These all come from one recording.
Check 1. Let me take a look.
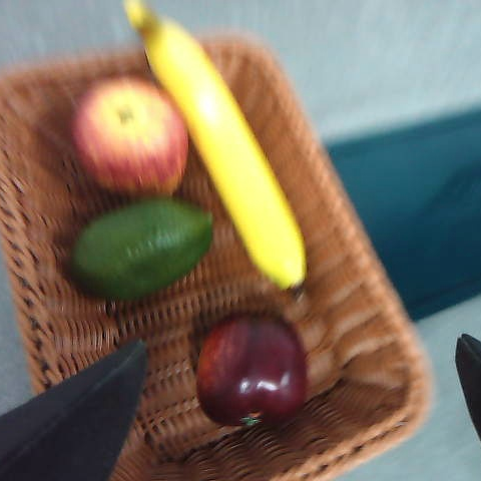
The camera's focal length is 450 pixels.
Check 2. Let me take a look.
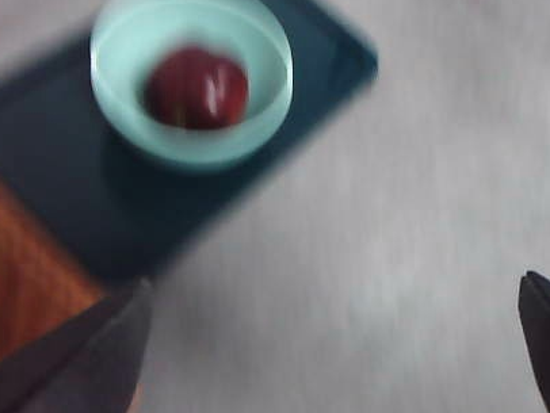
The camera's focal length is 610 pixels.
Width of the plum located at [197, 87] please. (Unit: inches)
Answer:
Approx. 2.4 in
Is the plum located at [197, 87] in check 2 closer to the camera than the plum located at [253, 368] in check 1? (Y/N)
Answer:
N
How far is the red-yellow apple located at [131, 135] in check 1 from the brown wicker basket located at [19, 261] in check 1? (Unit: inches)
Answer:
Approx. 3.7 in
